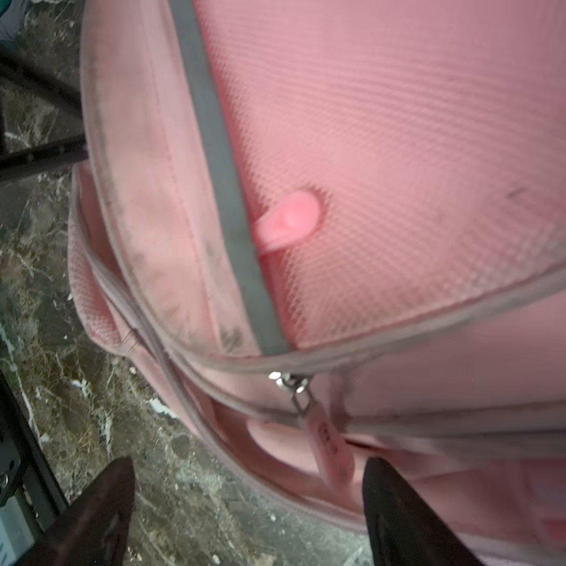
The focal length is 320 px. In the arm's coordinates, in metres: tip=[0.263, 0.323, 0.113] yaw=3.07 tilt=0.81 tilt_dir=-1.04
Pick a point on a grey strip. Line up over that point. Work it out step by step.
Grey strip: pixel (206, 101)
Where the gripper would land: (241, 475)
Offset right in the picture: about -0.006 m
Offset up in the picture: about 0.111 m
Picture right, in the arm's axes = (cos(yaw), sin(yaw)) = (cos(3.07), sin(3.07)) = (-0.997, 0.072)
Picture up, in the arm's axes = (-sin(yaw), cos(yaw)) = (-0.072, -0.997)
Move = offset right * picture right + offset up * picture up = -0.006 * (-0.997, 0.072) + 0.111 * (-0.072, -0.997) = (-0.002, -0.111) m
Target = tip + move = (0.263, 0.323) + (-0.002, -0.111) = (0.261, 0.212) m
Distance to move = sqrt((-0.002)^2 + (-0.111)^2) = 0.111 m
Lined up before moving (within 0.02 m)? 0.111 >= 0.02, so no
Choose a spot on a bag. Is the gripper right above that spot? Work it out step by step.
Bag: pixel (385, 203)
Where the gripper would land: (241, 475)
Offset right in the picture: about 0.045 m
Offset up in the picture: about 0.066 m
Picture right, in the arm's axes = (cos(yaw), sin(yaw)) = (cos(3.07), sin(3.07)) = (-0.997, 0.072)
Picture up, in the arm's axes = (-sin(yaw), cos(yaw)) = (-0.072, -0.997)
Move = offset right * picture right + offset up * picture up = 0.045 * (-0.997, 0.072) + 0.066 * (-0.072, -0.997) = (-0.050, -0.063) m
Target = tip + move = (0.263, 0.323) + (-0.050, -0.063) = (0.213, 0.260) m
Distance to move = sqrt((-0.050)^2 + (-0.063)^2) = 0.080 m
Lined up (within 0.02 m)? 0.080 >= 0.02, so no
